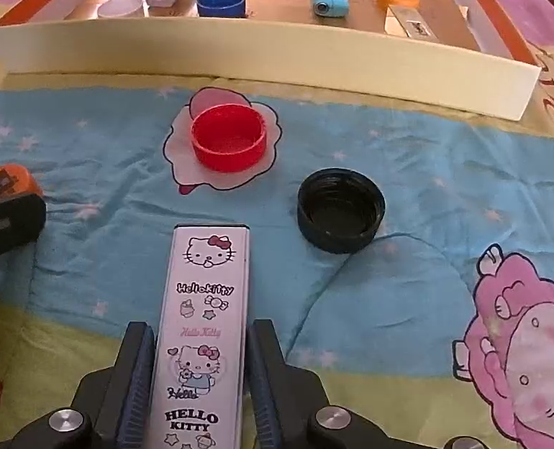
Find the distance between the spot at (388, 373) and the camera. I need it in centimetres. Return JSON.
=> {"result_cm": 12.4}
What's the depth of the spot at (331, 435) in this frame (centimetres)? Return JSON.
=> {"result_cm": 7.4}
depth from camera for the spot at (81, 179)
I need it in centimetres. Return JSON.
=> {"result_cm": 16.7}
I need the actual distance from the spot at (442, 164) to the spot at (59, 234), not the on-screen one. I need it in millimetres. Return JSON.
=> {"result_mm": 157}
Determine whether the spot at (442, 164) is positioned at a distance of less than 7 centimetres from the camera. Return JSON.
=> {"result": false}
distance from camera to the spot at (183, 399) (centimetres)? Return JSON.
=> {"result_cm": 10.4}
